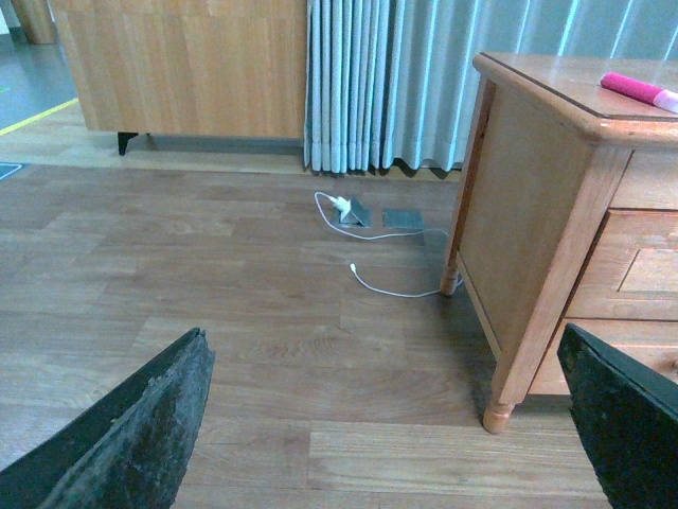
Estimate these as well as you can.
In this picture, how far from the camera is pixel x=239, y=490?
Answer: roughly 60.6 cm
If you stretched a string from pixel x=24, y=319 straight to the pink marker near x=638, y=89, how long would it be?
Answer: roughly 113.2 cm
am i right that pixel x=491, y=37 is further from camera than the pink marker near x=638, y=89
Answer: yes
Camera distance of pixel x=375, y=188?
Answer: roughly 150.6 cm
